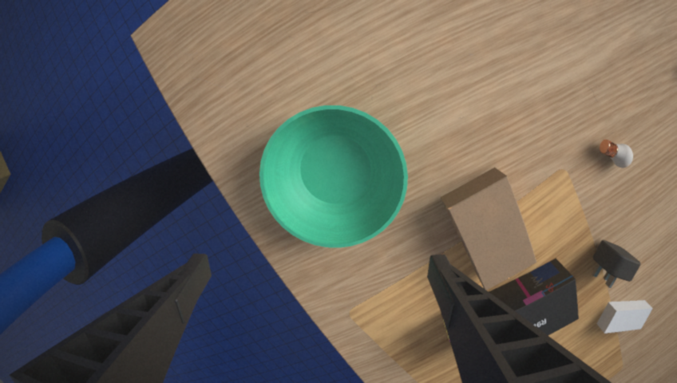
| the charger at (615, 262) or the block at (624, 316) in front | the charger |
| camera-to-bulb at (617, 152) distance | 232mm |
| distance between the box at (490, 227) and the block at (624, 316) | 264mm |
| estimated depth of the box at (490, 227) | 251mm |
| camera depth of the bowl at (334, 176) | 273mm |
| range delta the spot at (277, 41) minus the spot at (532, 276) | -41mm |
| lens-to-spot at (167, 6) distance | 237mm |
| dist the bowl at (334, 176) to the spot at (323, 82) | 76mm |
